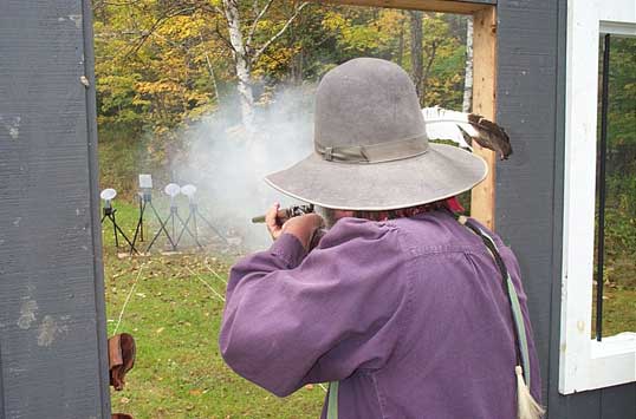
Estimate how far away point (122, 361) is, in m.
1.883
